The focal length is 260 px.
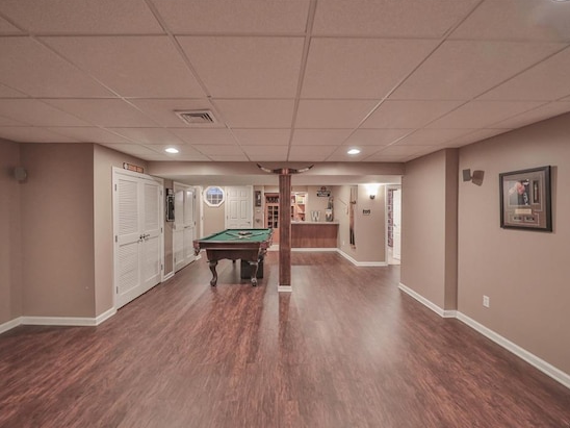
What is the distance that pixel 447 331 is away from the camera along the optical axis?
3192mm

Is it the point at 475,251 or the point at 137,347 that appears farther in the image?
the point at 475,251

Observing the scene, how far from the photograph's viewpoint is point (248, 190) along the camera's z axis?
9050 mm

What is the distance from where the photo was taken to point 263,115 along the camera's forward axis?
88.6 inches

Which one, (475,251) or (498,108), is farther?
(475,251)

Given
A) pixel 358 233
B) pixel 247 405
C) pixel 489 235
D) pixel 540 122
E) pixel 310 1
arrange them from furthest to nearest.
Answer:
pixel 358 233
pixel 489 235
pixel 540 122
pixel 247 405
pixel 310 1

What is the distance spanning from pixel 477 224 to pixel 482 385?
1832mm

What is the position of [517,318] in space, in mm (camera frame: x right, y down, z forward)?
(2348, 1055, 2732)

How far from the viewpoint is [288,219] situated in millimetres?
4748

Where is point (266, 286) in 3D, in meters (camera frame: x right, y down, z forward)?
(-0.36, 1.39, 4.95)

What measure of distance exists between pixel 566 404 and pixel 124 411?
327 cm

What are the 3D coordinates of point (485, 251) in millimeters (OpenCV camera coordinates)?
(2348, 442, 3168)

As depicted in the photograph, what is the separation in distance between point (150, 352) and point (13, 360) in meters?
1.26

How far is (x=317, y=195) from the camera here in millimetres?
9346

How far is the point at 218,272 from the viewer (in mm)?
6064

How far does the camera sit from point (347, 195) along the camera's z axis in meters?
7.80

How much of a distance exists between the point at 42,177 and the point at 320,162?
13.1ft

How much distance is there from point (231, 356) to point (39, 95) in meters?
2.67

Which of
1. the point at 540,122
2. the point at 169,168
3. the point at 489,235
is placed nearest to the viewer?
the point at 540,122

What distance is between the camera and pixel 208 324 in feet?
10.7

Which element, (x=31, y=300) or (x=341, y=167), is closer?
(x=31, y=300)

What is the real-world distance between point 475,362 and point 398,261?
16.2 ft

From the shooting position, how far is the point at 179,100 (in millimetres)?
1928
